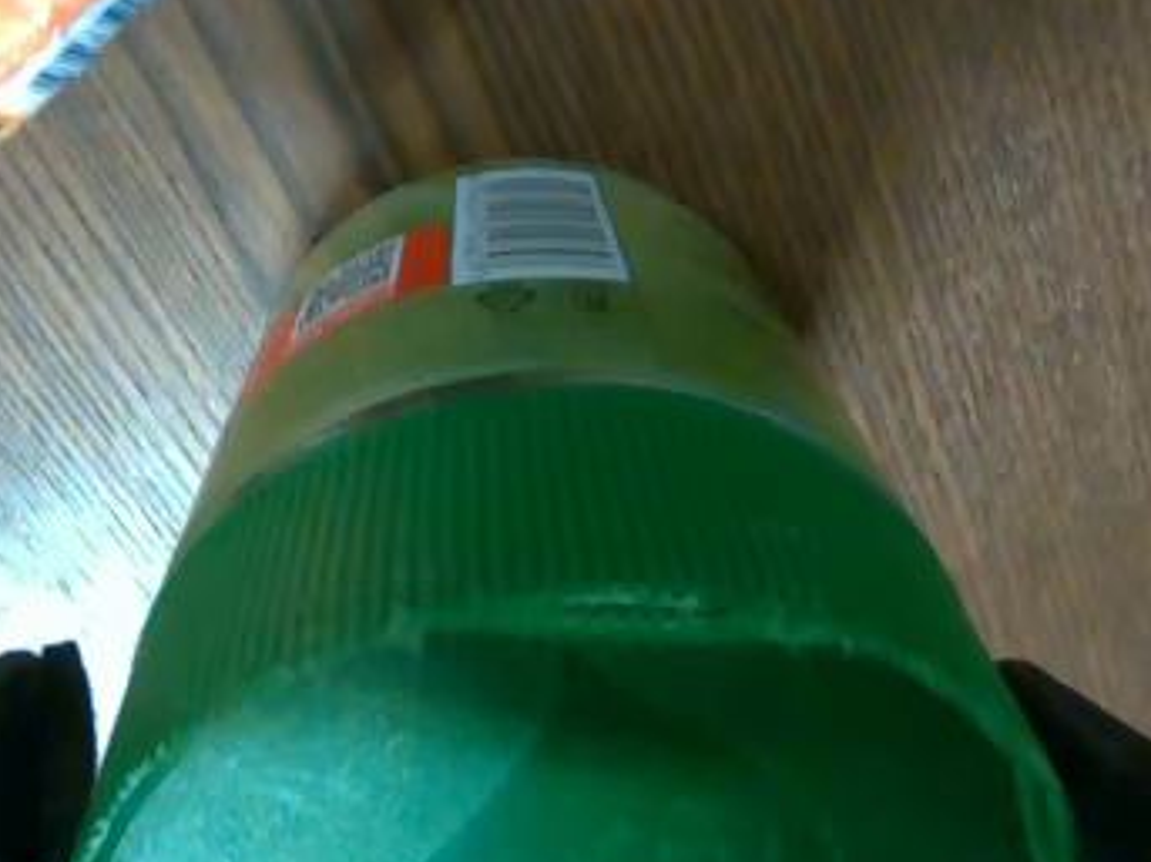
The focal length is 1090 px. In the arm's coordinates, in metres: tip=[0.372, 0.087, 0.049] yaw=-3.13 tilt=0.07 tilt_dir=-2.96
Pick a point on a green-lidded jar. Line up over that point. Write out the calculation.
Green-lidded jar: pixel (565, 679)
Spot straight below the gripper: (469, 400)
Gap right in the image ≈ 0.002 m
Gap up in the image ≈ 0.023 m (as if seen from straight overhead; perspective puts the point's pixel below the landing spot)
Image right, in the arm's axes = (cos(yaw), sin(yaw)) = (cos(-3.13), sin(-3.13)) = (-1.000, -0.012)
Image up, in the arm's axes = (-sin(yaw), cos(yaw)) = (0.012, -1.000)
Move = gap right * image right + gap up * image up = 0.002 * (-1.000, -0.012) + 0.023 * (0.012, -1.000) = (-0.002, -0.023) m
New position = tip + move = (0.372, 0.087) + (-0.002, -0.023) = (0.370, 0.064) m
Length of the move = sqrt((-0.002)^2 + (-0.023)^2) = 0.023 m
Already lined up (within 0.02 m)? 0.023 >= 0.02, so no
